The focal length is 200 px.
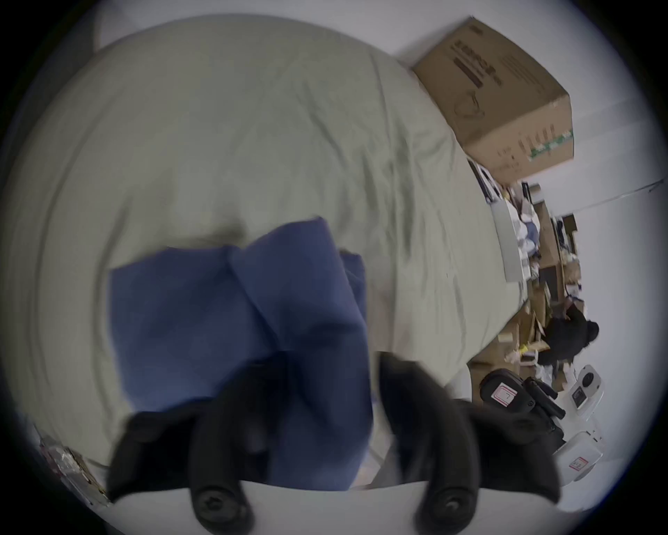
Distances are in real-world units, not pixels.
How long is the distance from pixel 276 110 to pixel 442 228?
0.32 metres

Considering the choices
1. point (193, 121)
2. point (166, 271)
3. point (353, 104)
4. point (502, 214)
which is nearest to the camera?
point (166, 271)

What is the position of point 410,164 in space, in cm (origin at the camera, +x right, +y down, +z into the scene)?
(13.4, -18.3, 30.1)

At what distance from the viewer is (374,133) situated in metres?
0.28

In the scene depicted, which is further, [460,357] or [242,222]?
[460,357]

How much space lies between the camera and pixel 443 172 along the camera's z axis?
36.4cm

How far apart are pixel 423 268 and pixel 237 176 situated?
0.855 feet

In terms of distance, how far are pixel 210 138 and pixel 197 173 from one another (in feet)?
0.17

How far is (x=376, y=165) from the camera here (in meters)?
0.26

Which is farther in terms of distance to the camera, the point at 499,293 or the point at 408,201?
the point at 499,293

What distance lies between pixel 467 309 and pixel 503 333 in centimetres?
101.8

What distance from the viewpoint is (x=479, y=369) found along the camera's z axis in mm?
1014

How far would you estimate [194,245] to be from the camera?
145 millimetres

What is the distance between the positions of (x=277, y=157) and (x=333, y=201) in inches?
3.24

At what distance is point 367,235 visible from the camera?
0.23 m

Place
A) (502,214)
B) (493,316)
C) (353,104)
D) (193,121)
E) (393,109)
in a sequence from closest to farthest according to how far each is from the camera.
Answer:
1. (193,121)
2. (353,104)
3. (393,109)
4. (493,316)
5. (502,214)

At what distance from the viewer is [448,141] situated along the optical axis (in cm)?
44.3

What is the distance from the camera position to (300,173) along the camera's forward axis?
0.20m

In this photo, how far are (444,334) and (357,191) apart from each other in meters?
0.25

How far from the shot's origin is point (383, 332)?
217 mm

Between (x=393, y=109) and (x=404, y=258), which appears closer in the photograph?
(x=404, y=258)

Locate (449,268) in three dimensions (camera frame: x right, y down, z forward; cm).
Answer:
(19.5, 0.1, 30.1)

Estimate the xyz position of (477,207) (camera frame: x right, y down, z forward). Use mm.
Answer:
(392, -167, 436)
